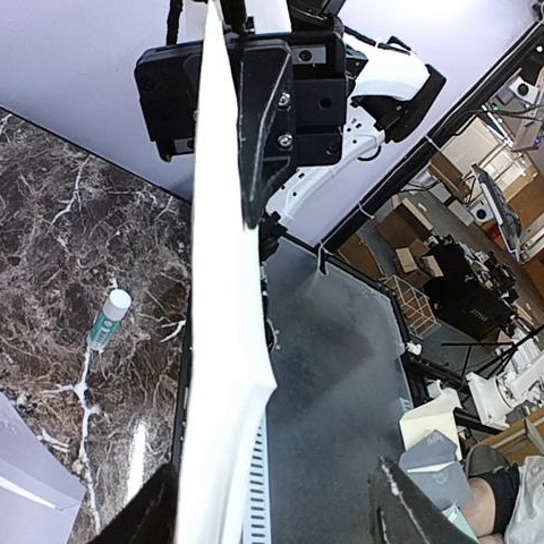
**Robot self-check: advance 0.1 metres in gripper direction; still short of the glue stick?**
yep

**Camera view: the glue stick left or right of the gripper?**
left

